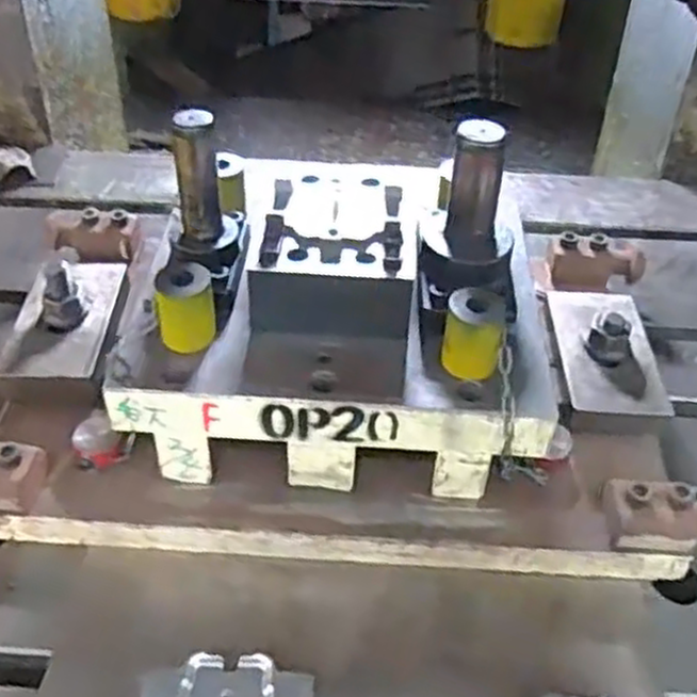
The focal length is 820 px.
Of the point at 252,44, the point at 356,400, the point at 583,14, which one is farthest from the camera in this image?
the point at 252,44

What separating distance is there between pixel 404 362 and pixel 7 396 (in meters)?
0.36

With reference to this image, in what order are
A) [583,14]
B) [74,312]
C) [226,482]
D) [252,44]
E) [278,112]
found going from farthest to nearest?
[252,44]
[583,14]
[278,112]
[74,312]
[226,482]

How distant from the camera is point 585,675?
1.939 feet

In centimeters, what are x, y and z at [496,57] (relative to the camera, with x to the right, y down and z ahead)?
(37.9, -74.9, 207.2)

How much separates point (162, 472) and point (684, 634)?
41.0 centimetres

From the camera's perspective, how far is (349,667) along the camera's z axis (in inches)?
23.14

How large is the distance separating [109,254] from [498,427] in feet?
1.59

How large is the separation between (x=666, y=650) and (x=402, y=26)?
230.1 cm

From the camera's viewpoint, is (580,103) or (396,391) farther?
(580,103)

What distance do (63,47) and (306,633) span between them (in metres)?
0.96

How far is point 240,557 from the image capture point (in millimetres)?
631

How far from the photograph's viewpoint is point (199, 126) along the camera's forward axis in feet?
2.04

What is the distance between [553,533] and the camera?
0.65 meters

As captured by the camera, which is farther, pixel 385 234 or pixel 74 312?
pixel 74 312

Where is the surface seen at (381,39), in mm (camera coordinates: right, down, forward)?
(104, -991, 2585)

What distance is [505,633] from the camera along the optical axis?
609 millimetres

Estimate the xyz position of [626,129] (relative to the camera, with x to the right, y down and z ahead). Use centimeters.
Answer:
(47.8, -37.8, 140.1)

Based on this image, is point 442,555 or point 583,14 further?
point 583,14

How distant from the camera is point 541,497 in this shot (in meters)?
0.67

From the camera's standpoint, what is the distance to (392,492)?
2.163 feet

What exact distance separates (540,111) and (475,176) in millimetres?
1903

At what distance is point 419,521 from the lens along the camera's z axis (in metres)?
0.65
